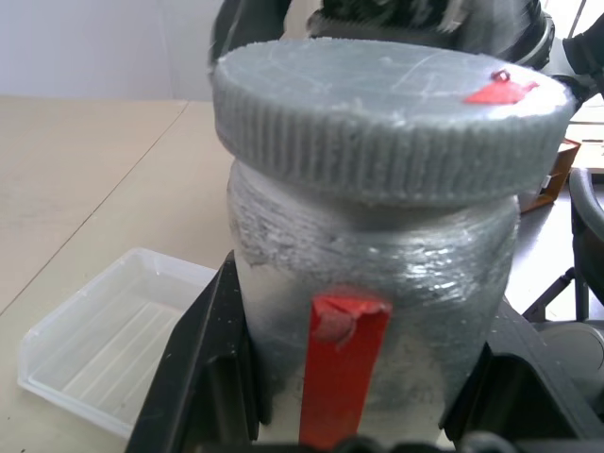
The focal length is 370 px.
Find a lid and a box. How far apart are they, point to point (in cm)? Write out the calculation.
Lid: at (392, 119), depth: about 4.7 cm
Box: at (113, 348), depth: about 24.8 cm
Difference across the image: about 16.8 cm
Depth difference = 24.8 - 4.7 = 20.1 cm
Straight-line distance = sqrt(difference across the image^2 + depth difference^2) = sqrt(16.8^2 + 20.1^2) = 26.2 cm
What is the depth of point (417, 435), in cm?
6.5
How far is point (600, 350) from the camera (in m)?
0.331
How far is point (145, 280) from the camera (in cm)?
29.8
